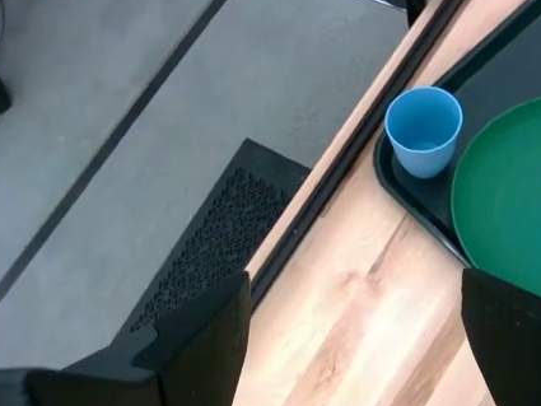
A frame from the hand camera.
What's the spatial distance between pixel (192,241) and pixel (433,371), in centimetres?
Around 61.0 cm
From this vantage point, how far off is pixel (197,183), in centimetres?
Around 166.0 cm
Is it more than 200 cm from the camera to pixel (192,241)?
No
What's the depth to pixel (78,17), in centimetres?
Around 231.5 cm
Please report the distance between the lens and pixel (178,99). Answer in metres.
Around 1.863 m
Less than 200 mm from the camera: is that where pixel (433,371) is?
No
